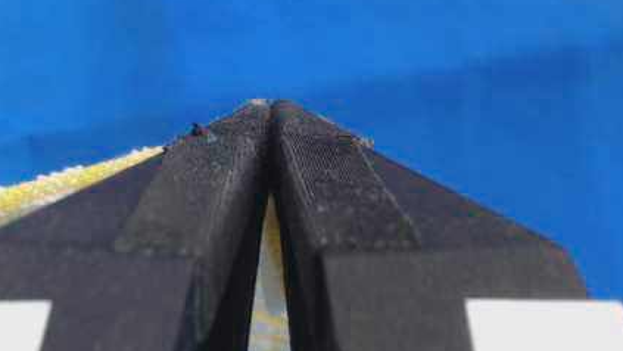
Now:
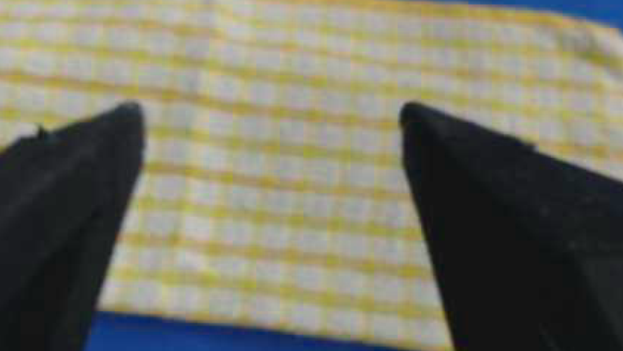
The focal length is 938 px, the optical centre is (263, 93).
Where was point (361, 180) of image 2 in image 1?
out of view
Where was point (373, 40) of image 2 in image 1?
out of view
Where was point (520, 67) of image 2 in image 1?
out of view
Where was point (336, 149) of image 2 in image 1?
out of view
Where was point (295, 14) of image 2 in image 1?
out of view
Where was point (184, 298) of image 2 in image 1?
out of view
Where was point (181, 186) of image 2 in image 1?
out of view
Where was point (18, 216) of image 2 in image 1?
on the gripper
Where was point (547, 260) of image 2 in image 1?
on the gripper
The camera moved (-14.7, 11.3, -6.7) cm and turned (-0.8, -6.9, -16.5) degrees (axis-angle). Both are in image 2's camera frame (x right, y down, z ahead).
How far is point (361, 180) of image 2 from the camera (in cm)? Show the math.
Same point in image 1: out of view, so can't triangulate
Estimated depth ≈ 32.9 cm
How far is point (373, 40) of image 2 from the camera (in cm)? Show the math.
Same point in image 1: out of view, so can't triangulate
Estimated depth ≈ 35.2 cm
